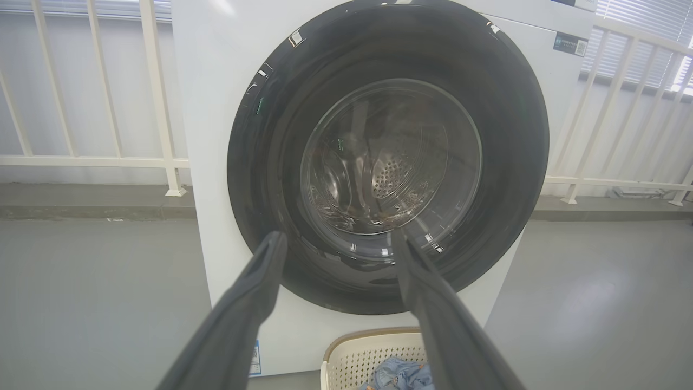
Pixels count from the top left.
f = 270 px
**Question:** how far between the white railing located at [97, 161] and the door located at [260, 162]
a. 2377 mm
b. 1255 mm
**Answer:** b. 1255 mm

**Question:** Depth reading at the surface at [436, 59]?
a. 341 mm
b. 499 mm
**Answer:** a. 341 mm

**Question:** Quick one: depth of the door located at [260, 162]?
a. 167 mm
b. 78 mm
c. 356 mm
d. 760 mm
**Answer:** c. 356 mm

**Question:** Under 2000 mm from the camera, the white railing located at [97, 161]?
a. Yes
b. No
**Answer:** a. Yes

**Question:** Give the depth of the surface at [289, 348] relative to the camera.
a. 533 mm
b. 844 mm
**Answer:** a. 533 mm

